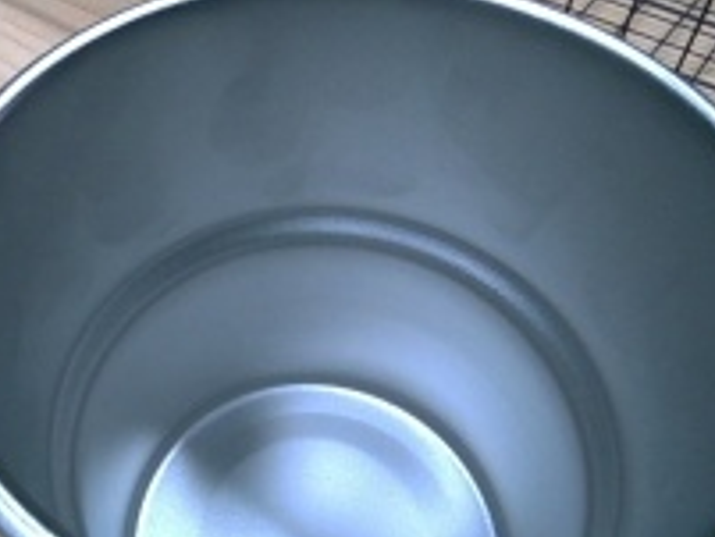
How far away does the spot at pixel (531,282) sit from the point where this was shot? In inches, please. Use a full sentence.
Along the camera's viewing axis, the spot at pixel (531,282) is 3.9 in out.
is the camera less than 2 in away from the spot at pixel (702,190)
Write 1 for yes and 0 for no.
0
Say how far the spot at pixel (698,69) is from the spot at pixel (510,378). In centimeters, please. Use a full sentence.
Taking depth into account, the spot at pixel (698,69) and the spot at pixel (510,378) are 16.9 cm apart.
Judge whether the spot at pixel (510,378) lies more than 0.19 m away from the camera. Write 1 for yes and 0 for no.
0
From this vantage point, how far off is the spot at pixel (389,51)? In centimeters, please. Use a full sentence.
The spot at pixel (389,51) has a depth from the camera of 9.1 cm.
